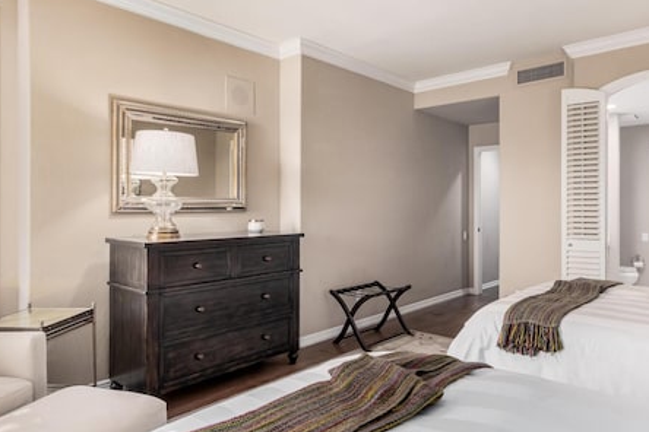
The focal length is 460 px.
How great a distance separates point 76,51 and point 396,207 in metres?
3.34

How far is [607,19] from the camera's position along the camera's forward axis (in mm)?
3361

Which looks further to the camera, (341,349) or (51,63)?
(341,349)

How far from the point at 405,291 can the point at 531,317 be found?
2.47 metres

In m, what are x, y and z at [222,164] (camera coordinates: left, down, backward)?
(0.82, -0.43, -3.82)

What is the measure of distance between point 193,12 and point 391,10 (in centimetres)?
147

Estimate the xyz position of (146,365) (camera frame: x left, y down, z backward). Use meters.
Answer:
(1.05, 0.89, -2.88)

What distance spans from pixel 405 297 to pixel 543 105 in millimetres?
2524

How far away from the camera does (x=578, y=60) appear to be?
3963 mm

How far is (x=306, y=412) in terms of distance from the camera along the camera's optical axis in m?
1.26

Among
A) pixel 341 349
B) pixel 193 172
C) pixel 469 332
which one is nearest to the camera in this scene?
pixel 469 332

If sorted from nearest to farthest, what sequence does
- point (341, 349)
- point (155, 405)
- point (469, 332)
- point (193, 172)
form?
point (155, 405), point (469, 332), point (193, 172), point (341, 349)

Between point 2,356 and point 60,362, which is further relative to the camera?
point 60,362

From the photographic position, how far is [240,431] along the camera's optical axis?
3.90 ft

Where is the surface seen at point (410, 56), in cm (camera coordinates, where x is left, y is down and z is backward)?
(-82, -154, -433)

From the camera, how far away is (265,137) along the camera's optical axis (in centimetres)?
414

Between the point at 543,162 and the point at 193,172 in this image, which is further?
the point at 543,162

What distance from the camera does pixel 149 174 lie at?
124 inches

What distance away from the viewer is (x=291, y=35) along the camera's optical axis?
3.92 m

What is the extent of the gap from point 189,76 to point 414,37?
187 centimetres

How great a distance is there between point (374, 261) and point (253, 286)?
181 centimetres

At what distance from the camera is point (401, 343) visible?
4252 mm

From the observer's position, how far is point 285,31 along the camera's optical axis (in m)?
3.81
